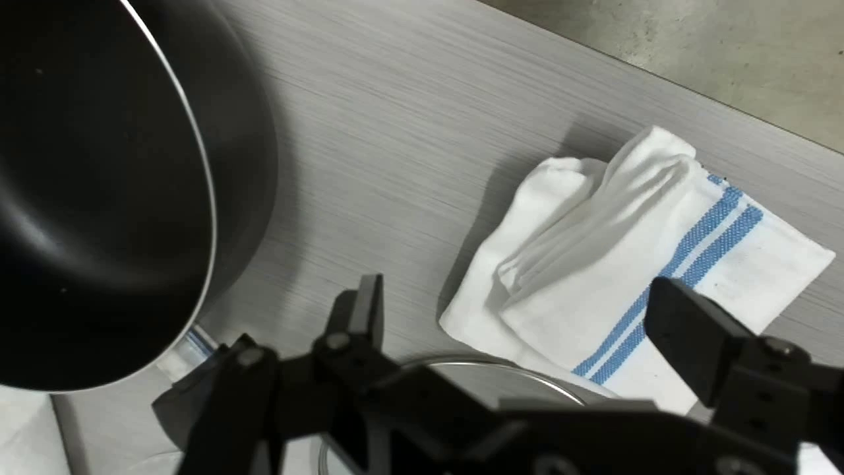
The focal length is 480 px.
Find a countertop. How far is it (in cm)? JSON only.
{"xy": [370, 132], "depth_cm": 29.3}
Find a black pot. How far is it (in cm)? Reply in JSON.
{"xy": [132, 198], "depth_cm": 32.9}
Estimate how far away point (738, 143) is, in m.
0.270
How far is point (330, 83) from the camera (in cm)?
28.4
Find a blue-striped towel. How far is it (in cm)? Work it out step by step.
Position in the image: (613, 278)
Opposite edges: (566, 370), (711, 175)
Size in pixels = sqrt((711 - 566)**2 + (370 - 175)**2) = 243 px
Physical size ~ 14.5 cm
Depth = focal length * physical size / size in pixels = 480 * 14.5 / 243 = 28.6 cm
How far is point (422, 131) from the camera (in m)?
0.289
